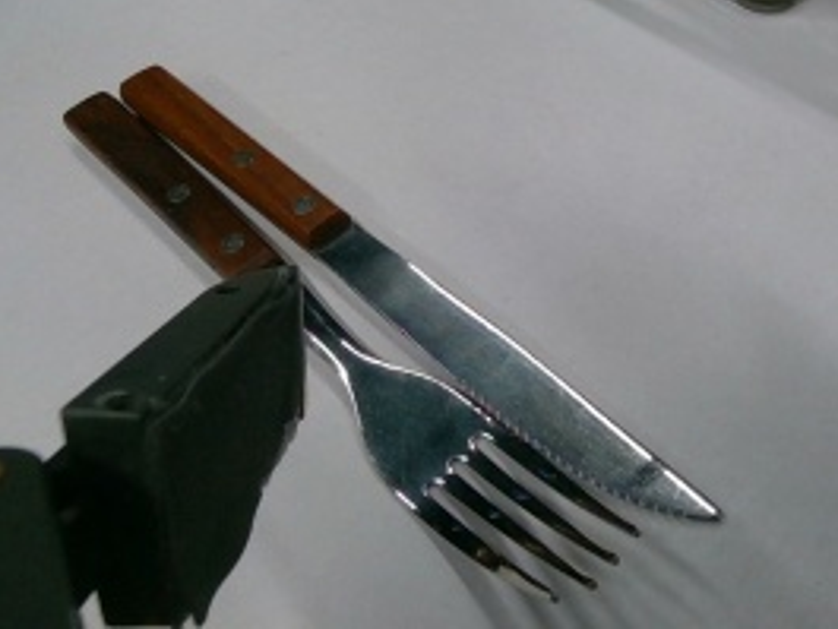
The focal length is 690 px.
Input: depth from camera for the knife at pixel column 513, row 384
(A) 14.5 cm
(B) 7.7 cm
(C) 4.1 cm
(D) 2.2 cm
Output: A
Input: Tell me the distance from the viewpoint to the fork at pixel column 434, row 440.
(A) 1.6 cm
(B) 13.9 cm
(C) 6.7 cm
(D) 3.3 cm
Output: B
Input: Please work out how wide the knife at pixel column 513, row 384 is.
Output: 1.4 cm
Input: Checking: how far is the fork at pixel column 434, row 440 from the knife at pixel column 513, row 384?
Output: 2.0 cm
